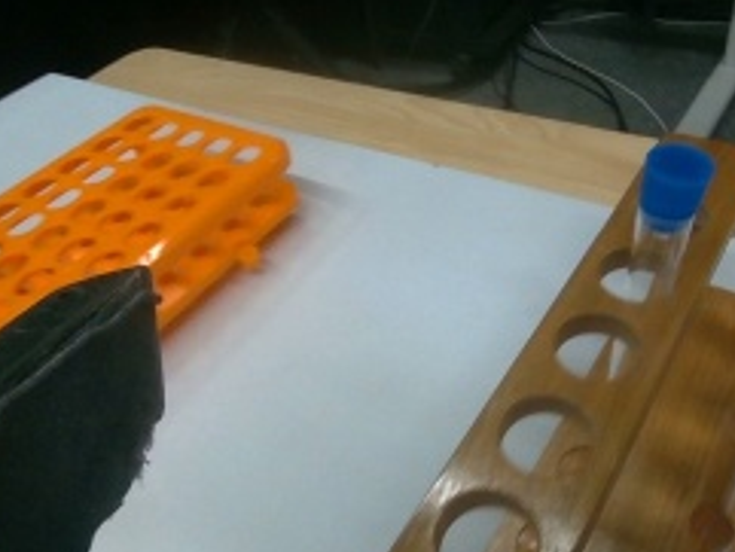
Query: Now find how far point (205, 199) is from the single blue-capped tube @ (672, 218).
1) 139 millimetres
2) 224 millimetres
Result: 2) 224 millimetres
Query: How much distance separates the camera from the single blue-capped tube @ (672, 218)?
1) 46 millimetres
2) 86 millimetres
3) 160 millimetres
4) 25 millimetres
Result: 3) 160 millimetres
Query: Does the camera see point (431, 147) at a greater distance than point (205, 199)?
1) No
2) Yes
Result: 2) Yes
